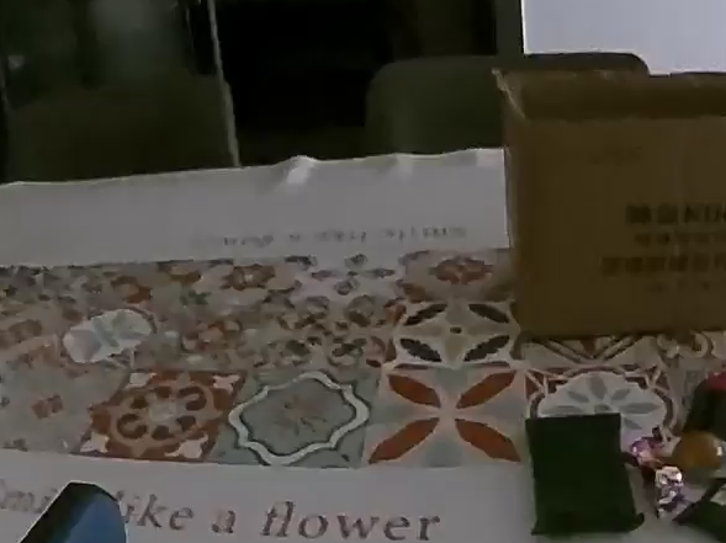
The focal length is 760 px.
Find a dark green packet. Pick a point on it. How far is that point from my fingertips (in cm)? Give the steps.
Where the fingertips would meet: at (434, 471), depth ≈ 13.1 cm
Dark green packet: at (578, 468), depth ≈ 37.4 cm
Forward = object depth − fingertip depth = 37.4 − 13.1 = 24.3 cm
Right of the fingertips ≈ 7.3 cm
Down from the fingertips ≈ 6.5 cm
Straight-line distance = √(forward² + right² + down²) = √(24.3² + 7.3² + 6.5²) = 26.2 cm
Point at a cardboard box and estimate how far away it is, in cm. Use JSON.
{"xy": [701, 196], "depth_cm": 45.3}
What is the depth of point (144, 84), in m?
0.98
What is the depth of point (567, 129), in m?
0.44
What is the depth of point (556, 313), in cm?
49.7
